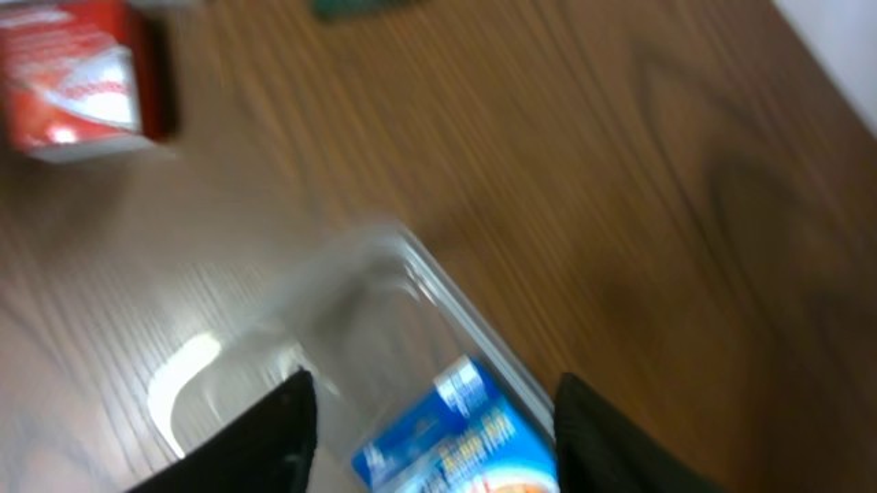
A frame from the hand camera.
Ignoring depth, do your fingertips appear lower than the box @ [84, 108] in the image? Yes.
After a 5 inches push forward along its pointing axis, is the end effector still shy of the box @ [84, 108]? Yes.
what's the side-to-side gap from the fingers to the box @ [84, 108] 21 centimeters to the left.
